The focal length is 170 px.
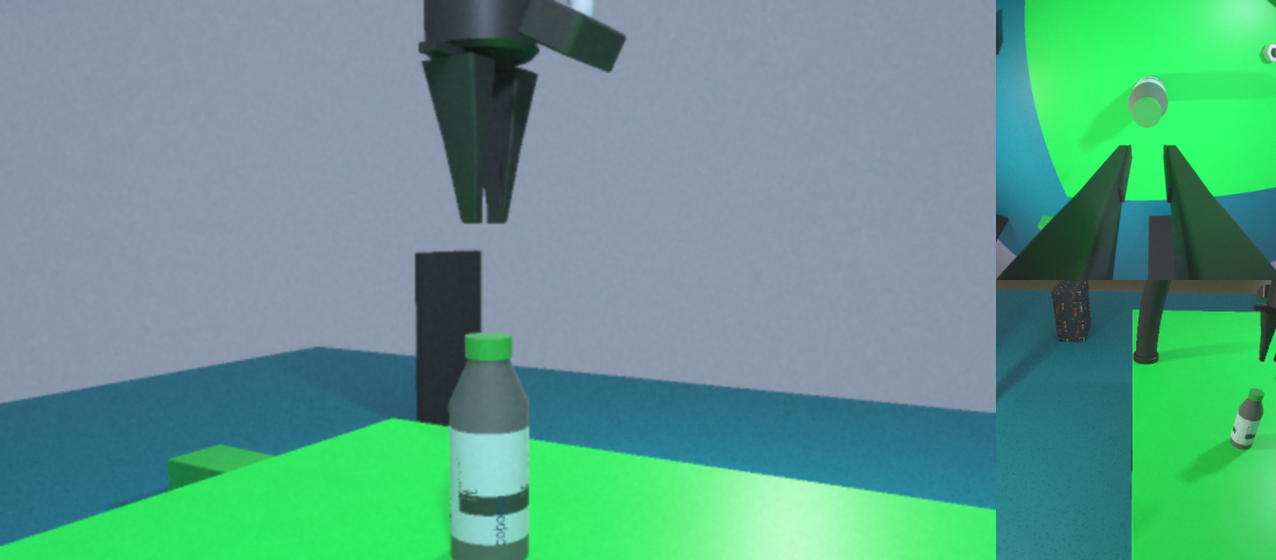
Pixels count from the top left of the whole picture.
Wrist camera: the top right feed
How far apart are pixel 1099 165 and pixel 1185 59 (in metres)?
0.287

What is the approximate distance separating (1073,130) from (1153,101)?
236mm

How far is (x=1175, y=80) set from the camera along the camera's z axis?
0.278m

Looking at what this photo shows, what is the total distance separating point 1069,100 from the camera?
0.314 meters

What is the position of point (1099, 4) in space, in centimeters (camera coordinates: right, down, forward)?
(-7.2, -23.5, 22.4)

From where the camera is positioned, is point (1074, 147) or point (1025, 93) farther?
point (1025, 93)

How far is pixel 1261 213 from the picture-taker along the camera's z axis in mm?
1547

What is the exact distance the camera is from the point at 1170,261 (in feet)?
3.719

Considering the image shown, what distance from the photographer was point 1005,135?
132.8 cm

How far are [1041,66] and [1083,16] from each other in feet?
0.419

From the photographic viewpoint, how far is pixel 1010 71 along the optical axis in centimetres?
103.5

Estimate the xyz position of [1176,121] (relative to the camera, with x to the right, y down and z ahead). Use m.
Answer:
(0.077, -0.035, 0.314)

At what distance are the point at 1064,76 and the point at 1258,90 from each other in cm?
38.2

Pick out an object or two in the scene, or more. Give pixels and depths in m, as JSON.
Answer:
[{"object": "bottle", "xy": [1148, 106], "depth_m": 0.165}, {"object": "nut", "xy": [1275, 52], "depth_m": 0.215}]

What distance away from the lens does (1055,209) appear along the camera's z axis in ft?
5.760

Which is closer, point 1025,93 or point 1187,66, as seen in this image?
point 1187,66

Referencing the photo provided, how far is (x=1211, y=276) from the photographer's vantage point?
0.086 feet

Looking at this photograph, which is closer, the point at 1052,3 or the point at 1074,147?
the point at 1052,3
